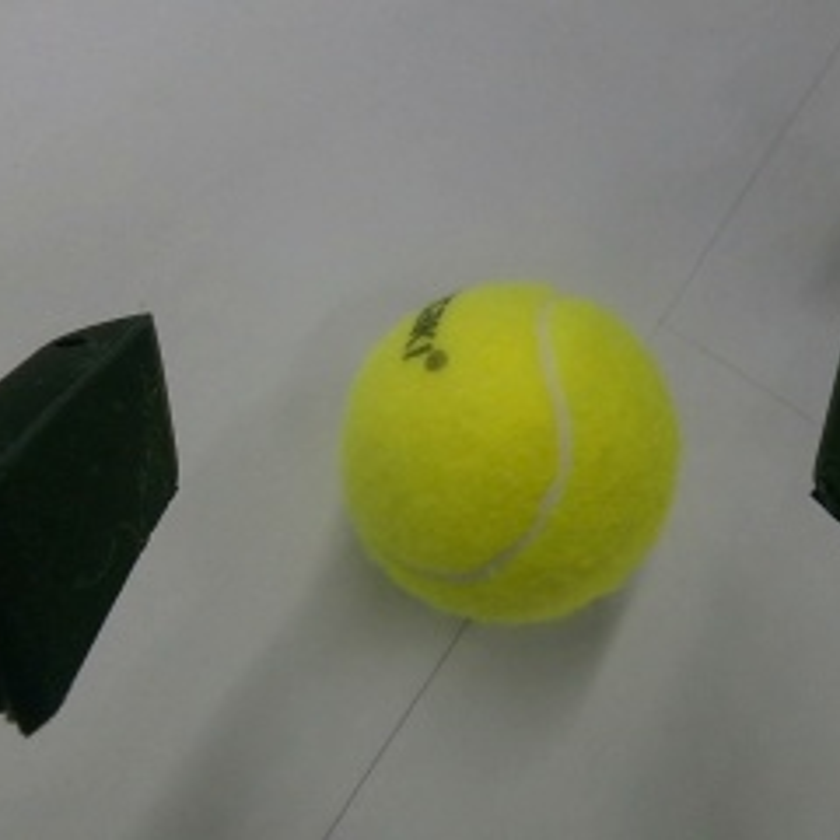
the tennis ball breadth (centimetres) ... 6.0
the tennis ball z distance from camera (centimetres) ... 12.3
